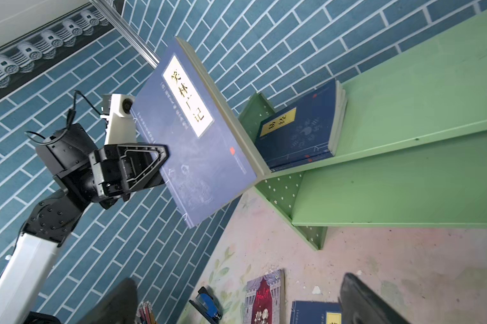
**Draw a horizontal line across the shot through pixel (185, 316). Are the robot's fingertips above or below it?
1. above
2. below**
1.

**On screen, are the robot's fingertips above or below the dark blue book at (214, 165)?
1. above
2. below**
2.

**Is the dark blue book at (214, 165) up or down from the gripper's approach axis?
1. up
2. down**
2.

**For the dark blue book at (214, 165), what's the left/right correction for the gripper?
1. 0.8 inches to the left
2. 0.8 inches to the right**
1.

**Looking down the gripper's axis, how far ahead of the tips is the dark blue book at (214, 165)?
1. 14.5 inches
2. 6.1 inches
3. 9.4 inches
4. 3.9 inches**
2.

